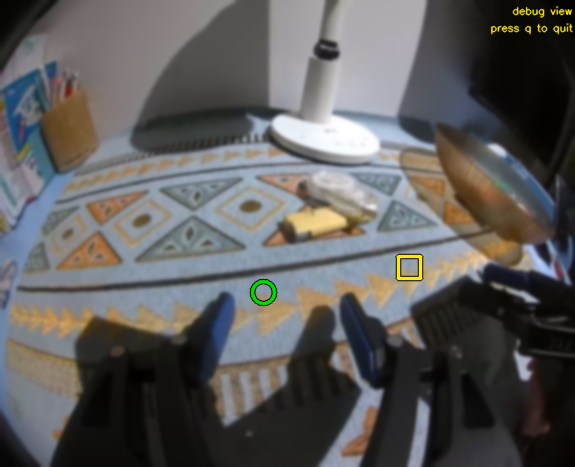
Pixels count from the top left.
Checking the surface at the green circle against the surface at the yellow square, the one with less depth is the surface at the green circle.
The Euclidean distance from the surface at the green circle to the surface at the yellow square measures 11.6 cm.
